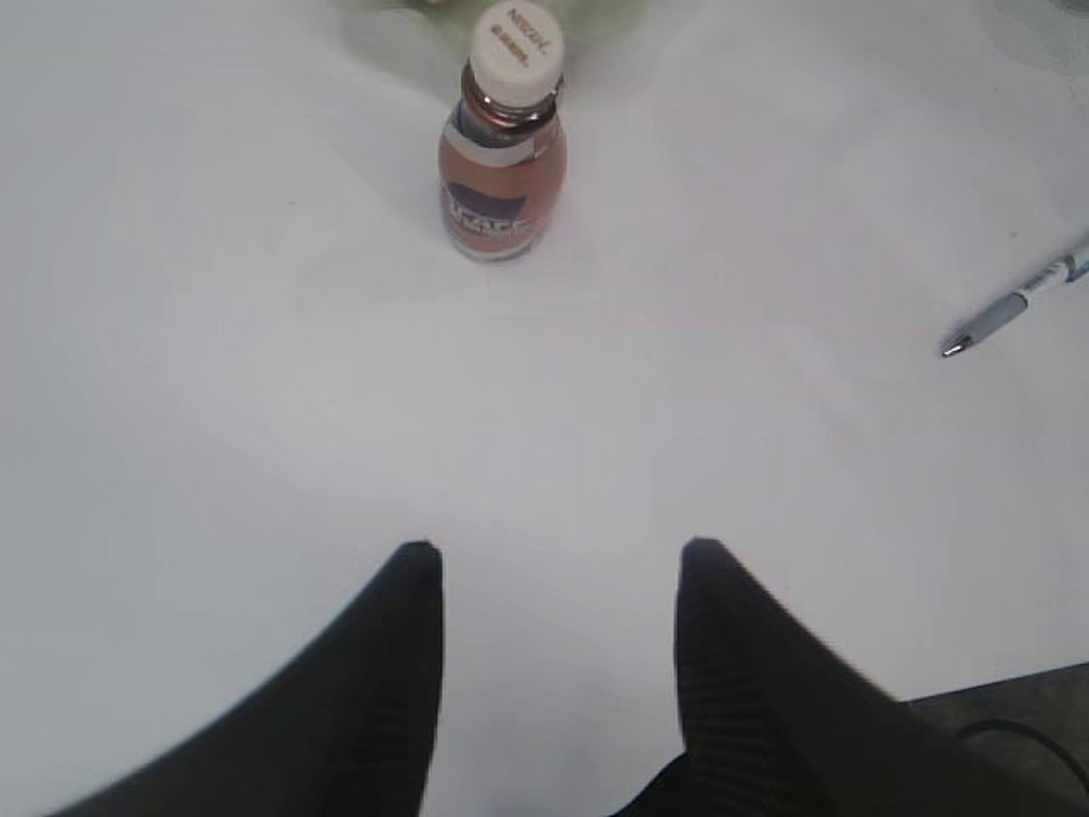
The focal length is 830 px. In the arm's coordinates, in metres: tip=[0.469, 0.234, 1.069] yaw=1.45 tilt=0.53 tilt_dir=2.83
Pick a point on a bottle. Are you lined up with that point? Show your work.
Bottle: at (504, 143)
Going straight down, the gripper lands at: (481, 536)
Error right in the picture ≈ 0.001 m
Error up in the picture ≈ 0.152 m
Picture right, in the arm's axes = (cos(yaw), sin(yaw)) = (cos(1.45), sin(1.45)) = (0.121, 0.993)
Picture up, in the arm's axes = (-sin(yaw), cos(yaw)) = (-0.993, 0.121)
Move = error right × picture right + error up × picture up = 0.001 × (0.121, 0.993) + 0.152 × (-0.993, 0.121) = (-0.151, 0.019) m
Goal = tip + move = (0.469, 0.234) + (-0.151, 0.019) = (0.318, 0.253) m
Length of the move = √((-0.151)² + 0.019²) = 0.152 m
Lined up (within 0.02 m)? 0.152 ≥ 0.02, so no
